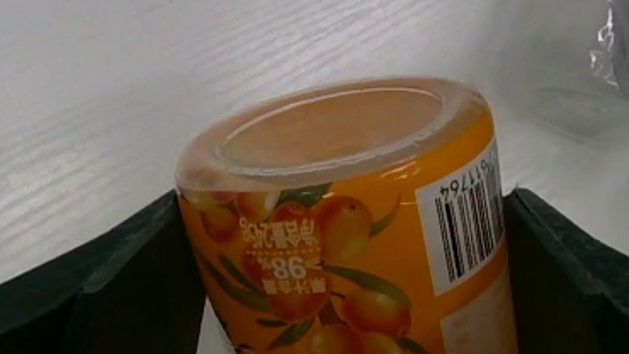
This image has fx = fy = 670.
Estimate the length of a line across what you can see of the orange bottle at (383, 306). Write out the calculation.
Real span ≈ 5.3 cm
Endpoints: (221, 323), (508, 293)
Span in the image = sqrt((508 - 221)^2 + (323 - 293)^2) = 289 px
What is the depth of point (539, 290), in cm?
11.5
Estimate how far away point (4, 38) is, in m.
0.22
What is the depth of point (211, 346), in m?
0.23
